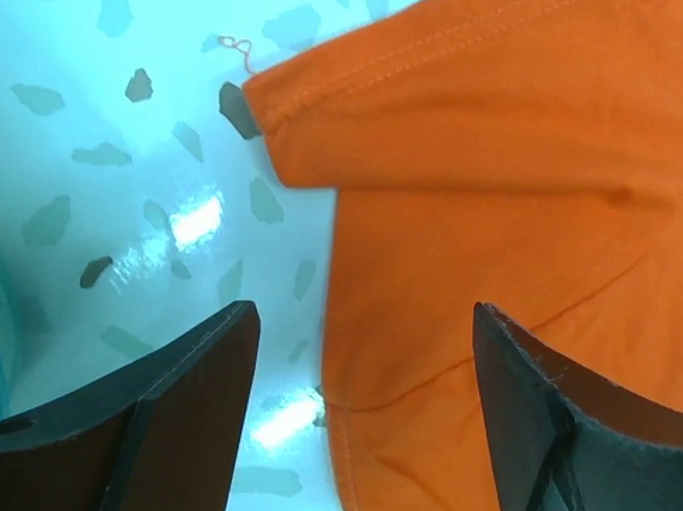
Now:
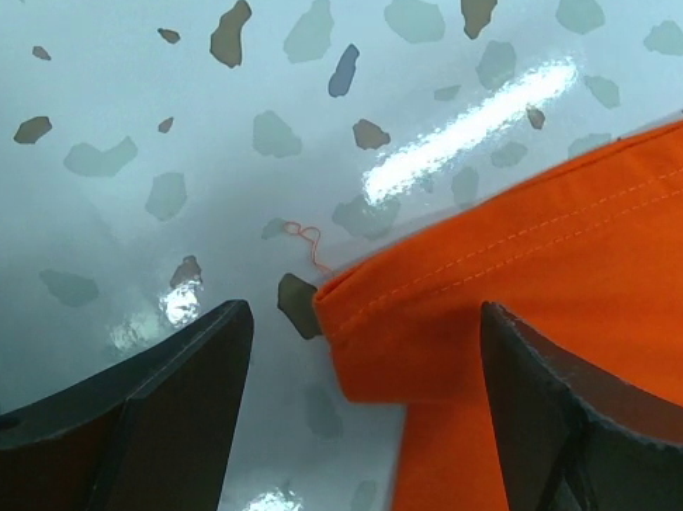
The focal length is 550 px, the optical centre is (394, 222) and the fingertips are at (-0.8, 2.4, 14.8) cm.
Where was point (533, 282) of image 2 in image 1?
[438, 82]
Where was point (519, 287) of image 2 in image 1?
[426, 86]
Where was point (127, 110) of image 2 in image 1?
out of view
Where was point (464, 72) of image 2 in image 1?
out of view
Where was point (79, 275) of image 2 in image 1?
[45, 88]
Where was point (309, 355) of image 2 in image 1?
[250, 153]
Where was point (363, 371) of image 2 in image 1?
[296, 160]
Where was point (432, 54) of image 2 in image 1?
out of view
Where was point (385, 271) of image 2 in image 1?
[310, 76]
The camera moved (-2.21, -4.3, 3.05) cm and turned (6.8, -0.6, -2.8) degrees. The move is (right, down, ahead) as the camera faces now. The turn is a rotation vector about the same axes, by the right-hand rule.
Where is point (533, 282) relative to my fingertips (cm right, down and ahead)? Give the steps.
In image 1: (438, 82)
Lens distortion: small
Corrected for the turn = (438, 82) rotated by (-6.8, 0.6, 2.8) degrees = (448, 152)
Shift in y = 152 − 282 = -130 px
Pixels from centre = 152 − 222 = -70 px
Depth = (focal length × move down − pixels from centre × move ahead) ÷ shift = (550 × (-4.3) − (-70) × 3.05) ÷ (-130) = (-2365 − (-213.5)) ÷ (-130) = -2151.5 ÷ (-130) = 16.6 cm
Right of the camera = (x − centre x) × depth ÷ focal length = (533 − 394) × 16.6 ÷ 550 = 4.2 cm
Down from the camera = (y − centre y) × depth ÷ focal length = (282 − 222) × 16.6 ÷ 550 = 1.8 cm
From the fingertips = (right, down, depth) − fingertips = (4.2, 1.8, 16.6) − (-0.8, 2.4, 14.8) = (5.0, -0.6, 1.8) cm
Between the fingers? no
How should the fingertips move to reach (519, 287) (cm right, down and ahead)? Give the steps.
In image 1: (426, 86)
Lens distortion: small
Corrected for the turn = (426, 86) rotated by (-6.8, 0.6, 2.8) degrees = (436, 155)
Shift in y = 155 − 287 = -132 px
Pixels from centre = 155 − 222 = -67 px
Depth = (focal length × move down − pixels from centre × move ahead) ÷ shift = (550 × (-4.3) − (-67) × 3.05) ÷ (-132) = (-2365 − (-204.35)) ÷ (-132) = -2160.65 ÷ (-132) = 16.4 cm
Right of the camera = (x − centre x) × depth ÷ focal length = (519 − 394) × 16.4 ÷ 550 = 3.7 cm
Down from the camera = (y − centre y) × depth ÷ focal length = (287 − 222) × 16.4 ÷ 550 = 1.9 cm
From the fingertips = (right, down, depth) − fingertips = (3.7, 1.9, 16.4) − (-0.8, 2.4, 14.8) = (4.5, -0.5, 1.6) cm
Between the fingers? maybe
